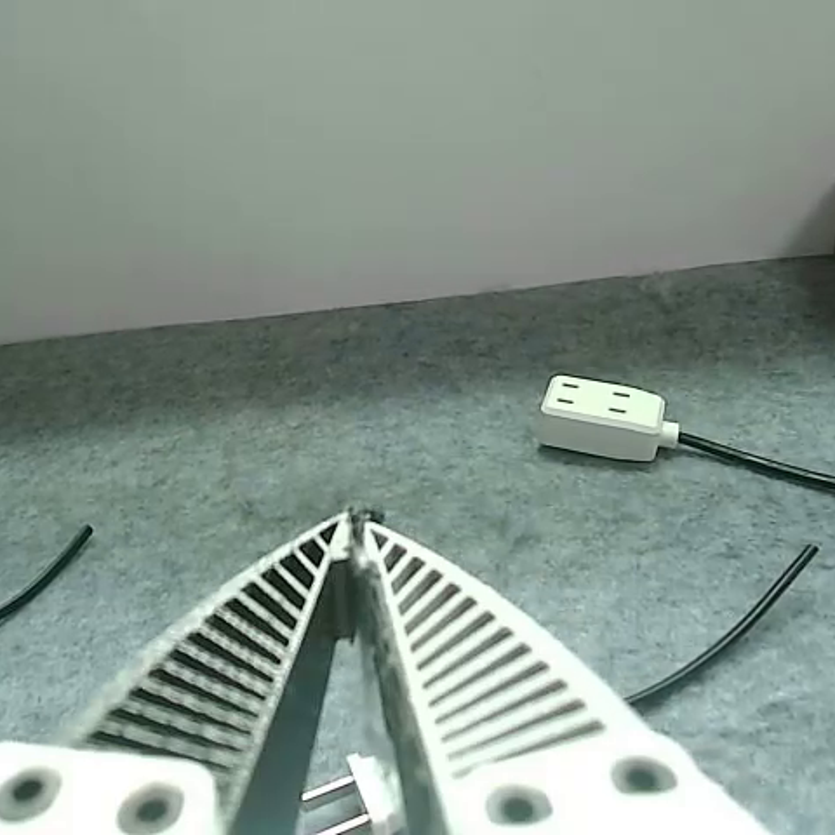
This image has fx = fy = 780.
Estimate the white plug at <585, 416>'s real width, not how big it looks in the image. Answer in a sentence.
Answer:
For the white plug at <585, 416>, the width is 0.032 meters.
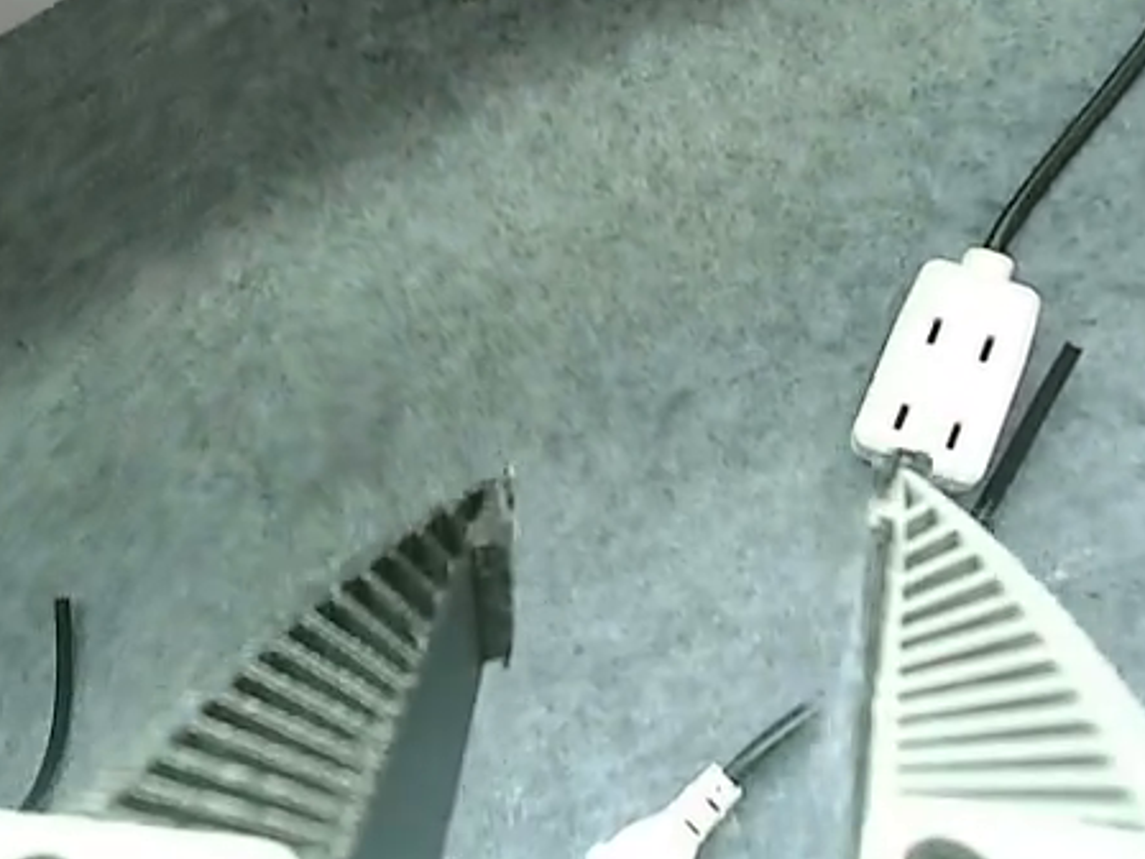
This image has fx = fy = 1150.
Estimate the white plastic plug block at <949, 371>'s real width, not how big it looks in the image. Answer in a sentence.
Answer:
For the white plastic plug block at <949, 371>, the width is 0.030 meters.
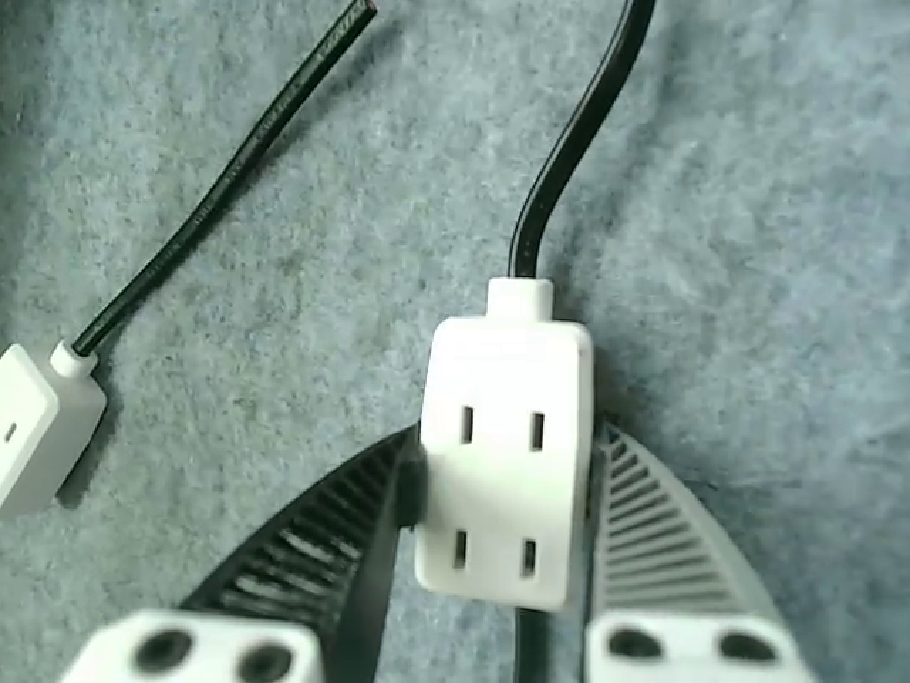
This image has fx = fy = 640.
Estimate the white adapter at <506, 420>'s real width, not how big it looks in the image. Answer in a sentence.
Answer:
For the white adapter at <506, 420>, the width is 0.030 meters.
